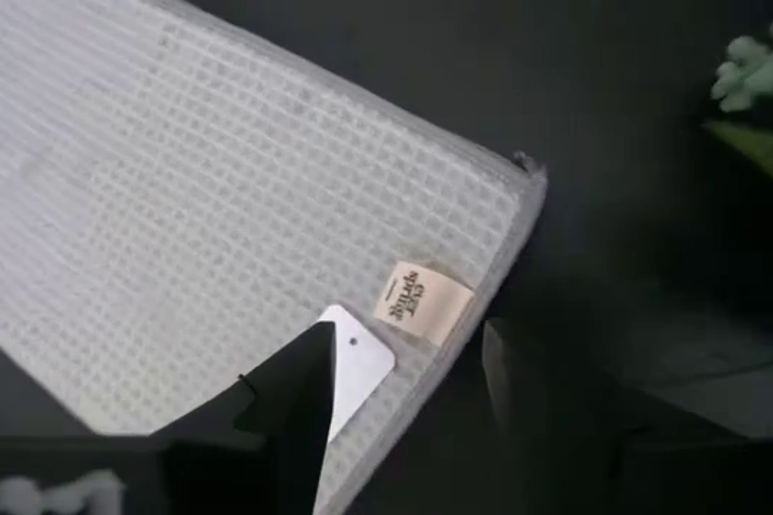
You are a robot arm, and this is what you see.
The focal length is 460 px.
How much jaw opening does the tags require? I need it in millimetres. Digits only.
30
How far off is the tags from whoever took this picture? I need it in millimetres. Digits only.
178
